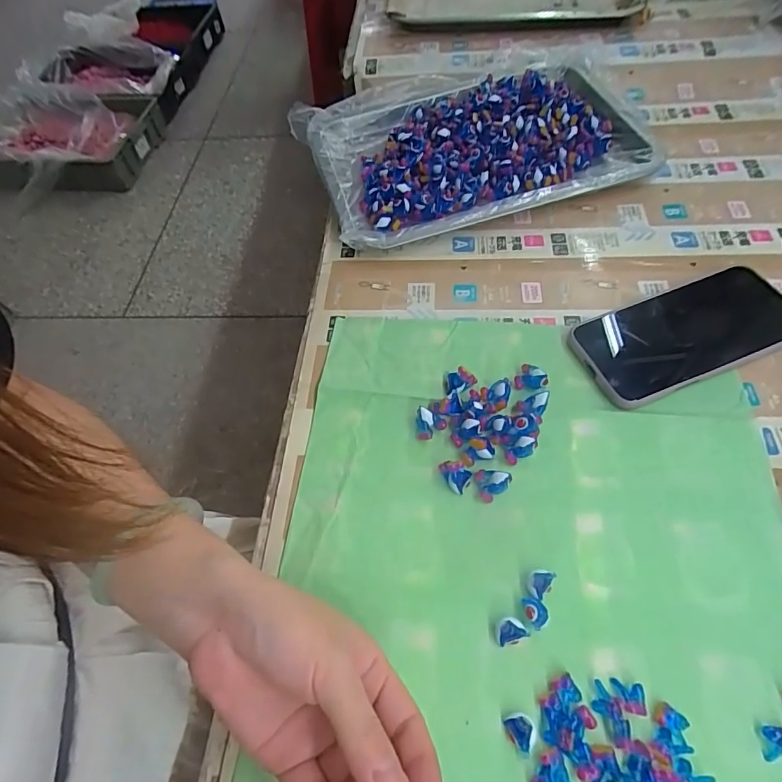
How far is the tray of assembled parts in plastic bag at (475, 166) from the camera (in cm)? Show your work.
Edges: (322, 180), (634, 113)
Real size ≈ 32.5 cm
Size in pixels = √((634 − 322)² + (180 − 113)²) = 319 px
Focal length ≈ 470 px
Distance = focal length × real size / size in pixels = 470 × 32.5 / 319 = 47.9 cm
